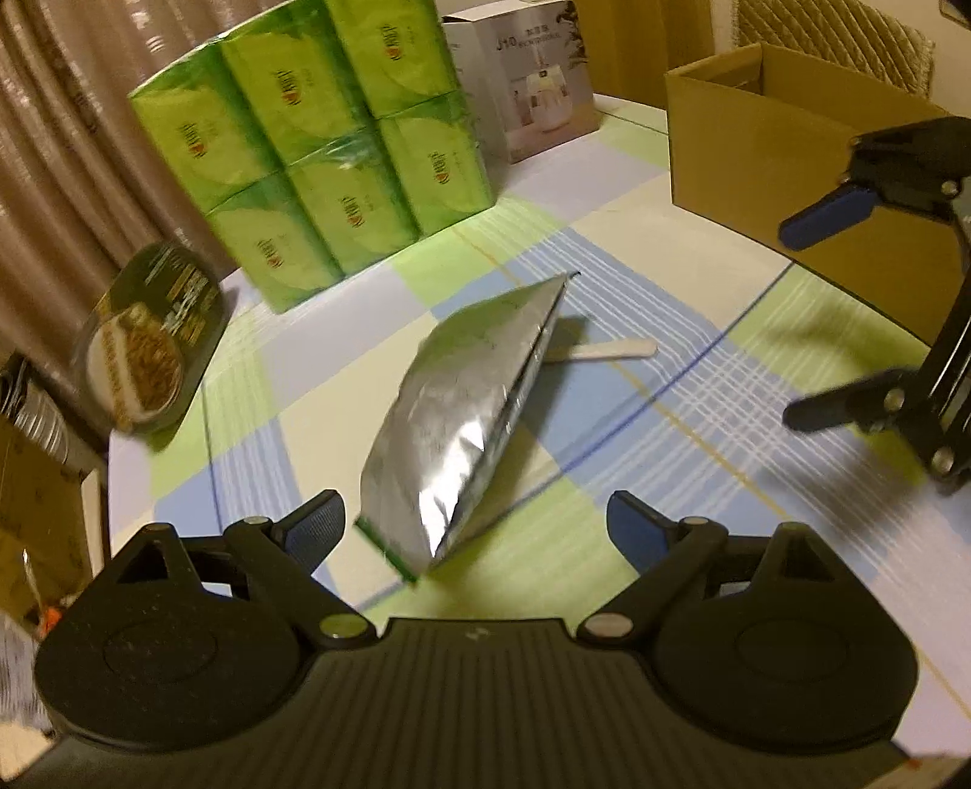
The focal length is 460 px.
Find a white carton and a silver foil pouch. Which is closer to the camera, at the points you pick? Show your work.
White carton: at (528, 73), depth ≈ 40.2 cm
Silver foil pouch: at (462, 419), depth ≈ 22.1 cm
Comparison: 22.1 < 40.2
Closer: silver foil pouch
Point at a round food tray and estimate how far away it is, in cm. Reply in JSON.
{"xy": [146, 346], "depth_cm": 33.0}
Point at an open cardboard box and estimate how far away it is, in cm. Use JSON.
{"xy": [789, 146], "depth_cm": 22.3}
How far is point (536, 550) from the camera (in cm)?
22.1
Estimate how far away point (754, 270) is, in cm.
29.4
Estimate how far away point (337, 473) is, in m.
0.28
